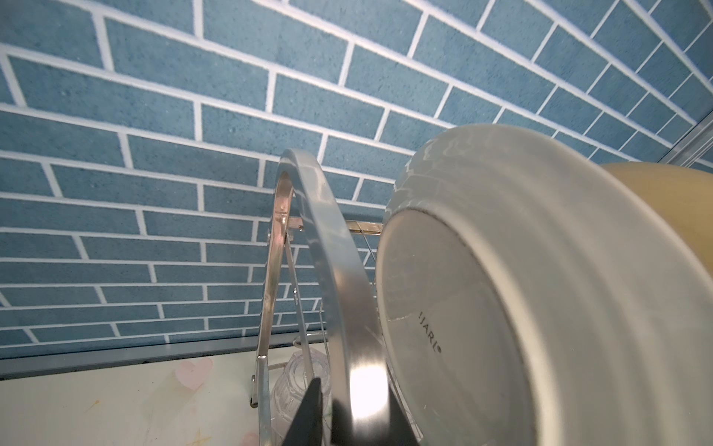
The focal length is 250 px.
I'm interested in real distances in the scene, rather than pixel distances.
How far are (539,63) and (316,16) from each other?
0.880 feet

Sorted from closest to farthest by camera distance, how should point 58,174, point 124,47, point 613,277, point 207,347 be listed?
point 613,277 → point 124,47 → point 58,174 → point 207,347

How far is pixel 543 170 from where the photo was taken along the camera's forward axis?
3.15 inches

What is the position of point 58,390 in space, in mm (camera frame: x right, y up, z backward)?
(-399, -188, -342)

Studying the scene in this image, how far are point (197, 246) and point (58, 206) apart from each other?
12.8 centimetres

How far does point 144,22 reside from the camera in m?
0.188

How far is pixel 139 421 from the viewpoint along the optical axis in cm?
34.6

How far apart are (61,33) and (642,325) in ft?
1.118

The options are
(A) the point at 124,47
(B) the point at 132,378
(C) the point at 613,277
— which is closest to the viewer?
(C) the point at 613,277

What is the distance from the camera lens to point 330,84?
24.8 cm

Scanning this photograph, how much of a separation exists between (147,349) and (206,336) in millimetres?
88

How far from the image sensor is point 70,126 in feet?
0.707

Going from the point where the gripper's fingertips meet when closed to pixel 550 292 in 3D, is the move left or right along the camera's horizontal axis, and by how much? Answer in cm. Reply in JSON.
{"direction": "right", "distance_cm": 6.3}

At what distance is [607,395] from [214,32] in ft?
0.973

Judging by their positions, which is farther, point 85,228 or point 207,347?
point 207,347

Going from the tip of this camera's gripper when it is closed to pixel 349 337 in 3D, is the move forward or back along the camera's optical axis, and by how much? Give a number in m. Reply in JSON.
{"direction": "back", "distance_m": 0.029}

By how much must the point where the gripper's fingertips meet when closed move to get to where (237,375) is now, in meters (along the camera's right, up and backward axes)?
(-0.185, -0.157, -0.331)

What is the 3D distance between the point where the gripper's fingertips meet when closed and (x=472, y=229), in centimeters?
7.6

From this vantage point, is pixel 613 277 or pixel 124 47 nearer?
pixel 613 277

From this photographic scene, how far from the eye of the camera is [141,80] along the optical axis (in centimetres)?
20.9

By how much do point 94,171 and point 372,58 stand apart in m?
0.289

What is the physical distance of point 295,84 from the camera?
240 mm

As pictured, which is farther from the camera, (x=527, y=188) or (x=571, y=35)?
(x=571, y=35)

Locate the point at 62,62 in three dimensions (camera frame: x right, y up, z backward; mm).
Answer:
(-214, 129, -190)

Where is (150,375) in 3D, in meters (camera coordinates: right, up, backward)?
(-0.304, -0.190, -0.387)

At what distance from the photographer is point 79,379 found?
0.357 metres

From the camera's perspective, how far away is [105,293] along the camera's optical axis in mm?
338
